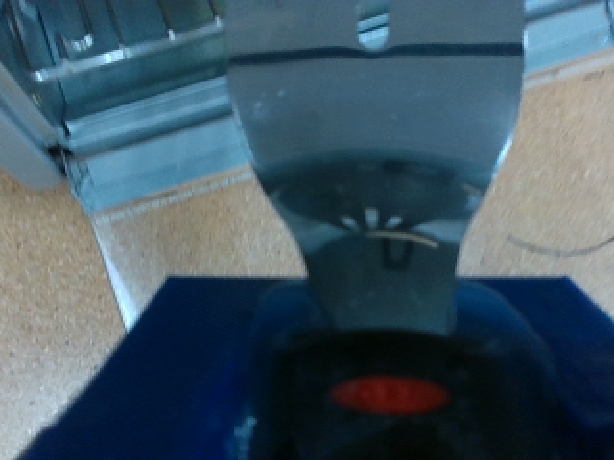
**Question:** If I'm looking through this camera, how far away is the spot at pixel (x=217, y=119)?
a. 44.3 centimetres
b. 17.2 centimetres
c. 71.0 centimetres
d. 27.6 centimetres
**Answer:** d

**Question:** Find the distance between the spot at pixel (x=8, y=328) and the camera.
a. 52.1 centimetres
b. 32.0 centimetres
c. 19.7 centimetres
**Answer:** b

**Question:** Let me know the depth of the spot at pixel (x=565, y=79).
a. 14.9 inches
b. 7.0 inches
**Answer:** a

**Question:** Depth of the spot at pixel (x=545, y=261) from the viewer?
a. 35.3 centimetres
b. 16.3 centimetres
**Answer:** a

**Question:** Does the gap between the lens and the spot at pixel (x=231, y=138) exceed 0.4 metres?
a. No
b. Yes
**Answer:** a

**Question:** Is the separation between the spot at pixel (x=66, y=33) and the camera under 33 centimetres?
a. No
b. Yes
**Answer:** b

